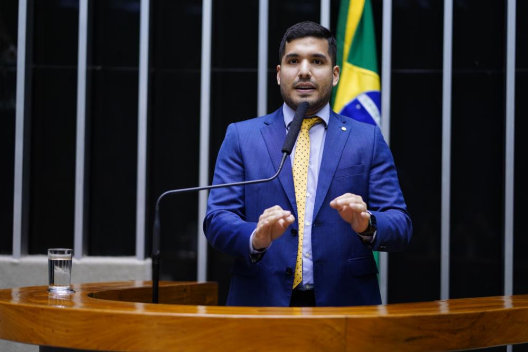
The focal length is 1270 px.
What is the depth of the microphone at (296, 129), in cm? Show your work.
Edge pixels: (306, 101), (285, 156)
Actual size parallel to the image plane ≈ 18.0 cm
Size in the image = √((306 − 285)² + (156 − 101)²) = 59 px
Distance = focal length × actual size / size in the image = 1270 × 18.0 / 59 = 387.5 cm
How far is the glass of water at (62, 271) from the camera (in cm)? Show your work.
Edge pixels: (60, 248), (60, 293)
Actual size parallel to the image plane ≈ 15.3 cm
Size in the image = 293 − 248 = 45 px
Distance = focal length × actual size / size in the image = 1270 × 15.3 / 45 = 431.8 cm
